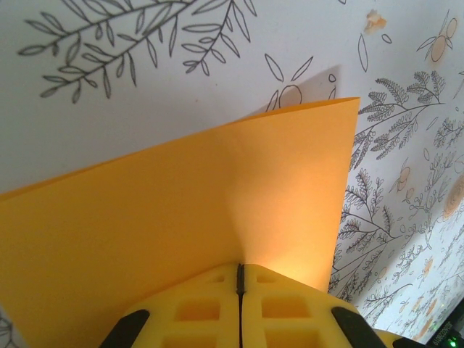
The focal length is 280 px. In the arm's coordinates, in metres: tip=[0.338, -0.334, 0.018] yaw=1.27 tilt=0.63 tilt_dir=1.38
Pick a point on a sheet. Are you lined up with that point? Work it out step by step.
Sheet: pixel (181, 210)
Spot straight below the gripper: (237, 275)
Offset right in the image ≈ -0.018 m
Offset up in the image ≈ 0.032 m
Image right, in the arm's axes = (cos(yaw), sin(yaw)) = (cos(1.27), sin(1.27)) = (0.296, 0.955)
Image up, in the arm's axes = (-sin(yaw), cos(yaw)) = (-0.955, 0.296)
Move = offset right × image right + offset up × image up = -0.018 × (0.296, 0.955) + 0.032 × (-0.955, 0.296) = (-0.036, -0.008) m
New position = tip + move = (0.338, -0.334) + (-0.036, -0.008) = (0.302, -0.342) m
Distance to move = √((-0.036)² + (-0.008)²) = 0.037 m
Lined up (within 0.02 m)? 0.037 ≥ 0.02, so no
